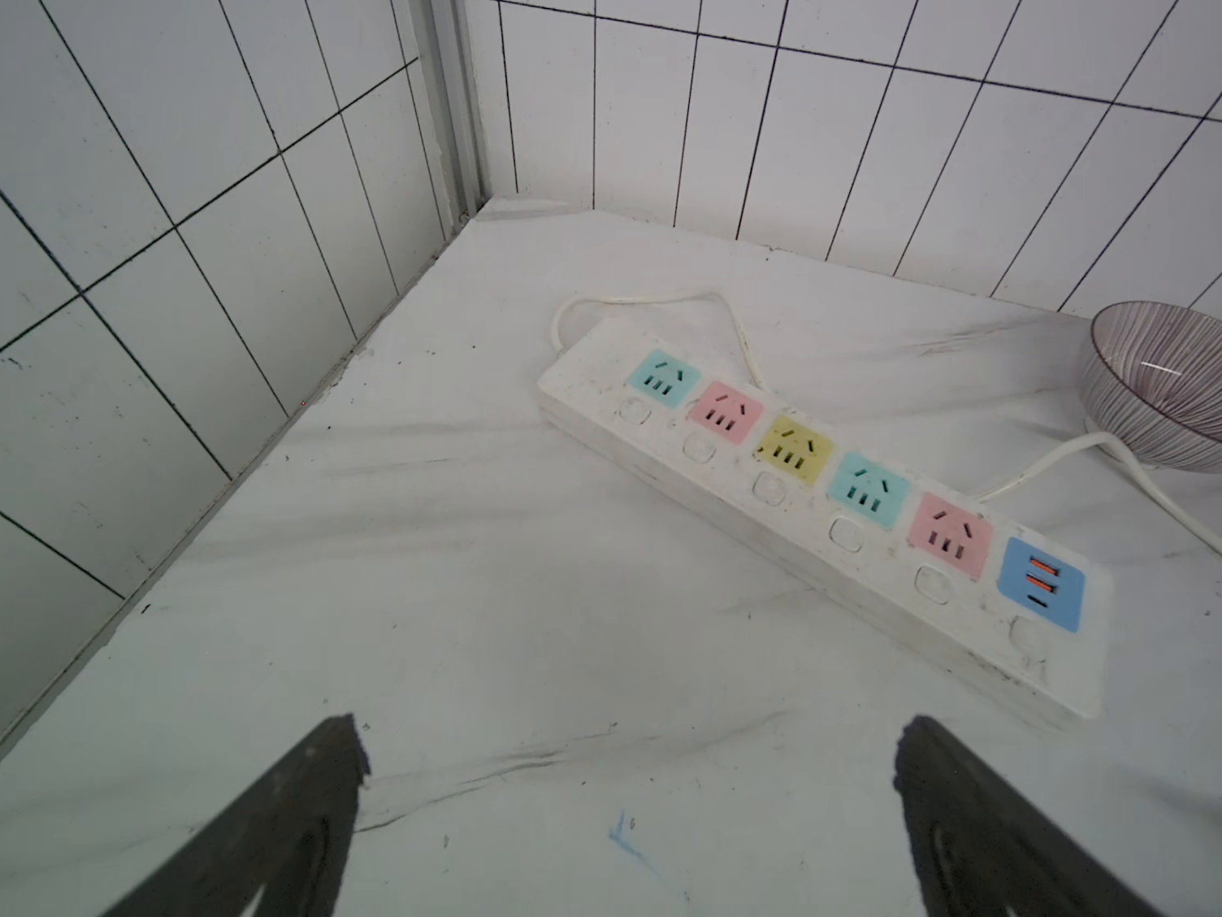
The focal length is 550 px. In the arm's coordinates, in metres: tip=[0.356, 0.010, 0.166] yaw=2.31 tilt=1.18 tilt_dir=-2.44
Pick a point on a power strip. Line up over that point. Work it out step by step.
Power strip: pixel (991, 600)
Spot straight below the gripper: (582, 848)
Error right in the picture ≈ 0.181 m
Error up in the picture ≈ 0.084 m
Picture right, in the arm's axes = (cos(yaw), sin(yaw)) = (cos(2.31), sin(2.31)) = (-0.674, 0.739)
Picture up, in the arm's axes = (-sin(yaw), cos(yaw)) = (-0.739, -0.674)
Move = error right · picture right + error up · picture up = 0.181 · (-0.674, 0.739) + 0.084 · (-0.739, -0.674) = (-0.184, 0.077) m
New position = tip + move = (0.356, 0.010) + (-0.184, 0.077) = (0.172, 0.087) m
Distance to move = √((-0.184)² + 0.077²) = 0.199 m
Lined up already (within 0.02 m)? 0.199 ≥ 0.02, so no
